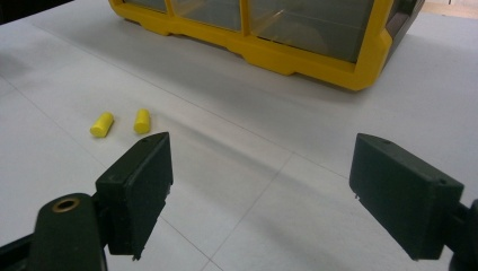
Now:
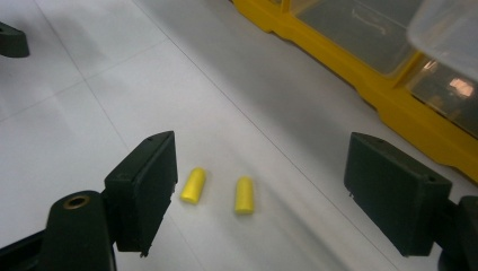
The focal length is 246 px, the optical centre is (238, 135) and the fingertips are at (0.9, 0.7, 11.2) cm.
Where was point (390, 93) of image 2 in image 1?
[244, 39]
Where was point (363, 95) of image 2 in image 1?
[232, 50]
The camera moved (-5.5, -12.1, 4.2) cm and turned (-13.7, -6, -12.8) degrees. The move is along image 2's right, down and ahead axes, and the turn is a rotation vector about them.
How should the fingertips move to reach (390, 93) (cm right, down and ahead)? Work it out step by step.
Match in image 1: (244, 39)
Lens distortion: small
Corrected for the turn = (244, 39) rotated by (13.7, 6, 12.8) degrees = (304, -31)
Parallax in y = -31 - 93 = -124 px
Pixels from centre = -31 - 135 = -166 px
Depth = (focal length · move down - pixels from centre · move ahead) / parallax = (246 · (-12.1) - (-166) · 4.2) / (-124) = (-2976.6 - (-697.2)) / (-124) = -2279.4 / (-124) = 18.4 cm
Right of the camera = (x - centre x) · depth / focal length = (390 - 238) · 18.4 / 246 = 11.4 cm
Down from the camera = (y - centre y) · depth / focal length = (93 - 135) · 18.4 / 246 = -3.1 cm
From the fingertips = (right, down, depth) - fingertips = (11.4, -3.1, 18.4) - (0.9, 0.7, 11.2) = (10.5, -3.8, 7.2) cm
Between the fingers? no
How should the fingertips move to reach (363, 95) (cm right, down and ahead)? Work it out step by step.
Match in image 1: (232, 50)
Lens distortion: small
Corrected for the turn = (232, 50) rotated by (13.7, 6, 12.8) degrees = (287, -20)
Parallax in y = -20 - 95 = -115 px
Pixels from centre = -20 - 135 = -155 px
Depth = (focal length · move down - pixels from centre · move ahead) / parallax = (246 · (-12.1) - (-155) · 4.2) / (-115) = (-2976.6 - (-651)) / (-115) = -2325.6 / (-115) = 20.2 cm
Right of the camera = (x - centre x) · depth / focal length = (363 - 238) · 20.2 / 246 = 10.3 cm
Down from the camera = (y - centre y) · depth / focal length = (95 - 135) · 20.2 / 246 = -3.3 cm
From the fingertips = (right, down, depth) - fingertips = (10.3, -3.3, 20.2) - (0.9, 0.7, 11.2) = (9.4, -4.0, 9.0) cm
Between the fingers? no
